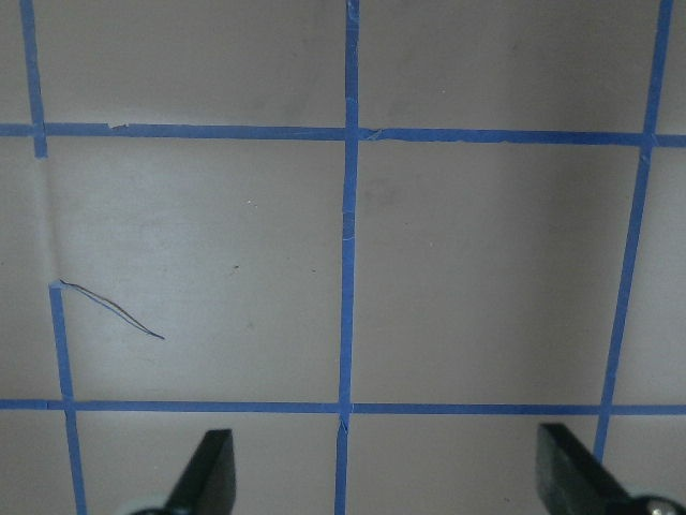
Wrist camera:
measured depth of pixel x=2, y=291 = 17 inches
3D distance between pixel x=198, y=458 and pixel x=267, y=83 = 13 inches
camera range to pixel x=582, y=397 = 18 inches
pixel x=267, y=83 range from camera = 15 inches
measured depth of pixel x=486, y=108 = 15 inches
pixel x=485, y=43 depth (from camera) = 15 inches
